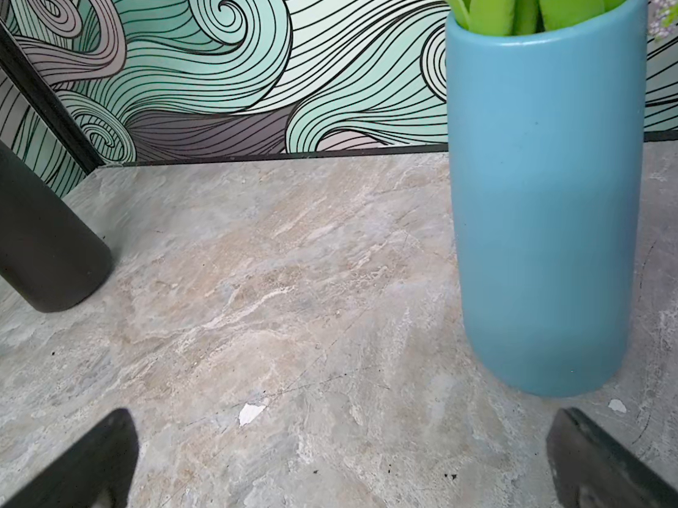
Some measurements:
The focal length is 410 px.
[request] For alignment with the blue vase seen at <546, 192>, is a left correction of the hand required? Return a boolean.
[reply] False
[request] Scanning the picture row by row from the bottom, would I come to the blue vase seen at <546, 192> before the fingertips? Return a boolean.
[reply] False.
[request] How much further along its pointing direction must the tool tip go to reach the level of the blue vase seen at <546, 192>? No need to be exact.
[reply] 4 inches.
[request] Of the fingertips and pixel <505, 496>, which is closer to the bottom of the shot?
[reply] Pixel <505, 496>.
